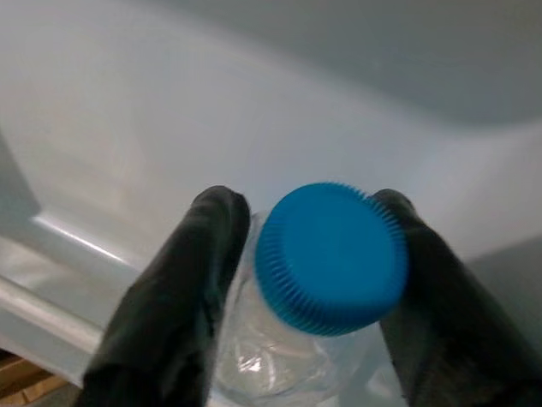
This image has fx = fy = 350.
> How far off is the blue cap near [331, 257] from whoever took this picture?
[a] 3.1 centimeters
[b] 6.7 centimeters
[b] 6.7 centimeters
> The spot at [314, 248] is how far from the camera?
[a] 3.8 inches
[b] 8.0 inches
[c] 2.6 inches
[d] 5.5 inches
[c] 2.6 inches
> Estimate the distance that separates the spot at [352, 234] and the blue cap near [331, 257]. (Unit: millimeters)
6 millimeters
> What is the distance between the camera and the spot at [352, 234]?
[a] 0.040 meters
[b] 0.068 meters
[b] 0.068 meters
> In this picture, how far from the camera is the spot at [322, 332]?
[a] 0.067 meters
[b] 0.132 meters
[a] 0.067 meters
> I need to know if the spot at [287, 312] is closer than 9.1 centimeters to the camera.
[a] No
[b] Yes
[b] Yes
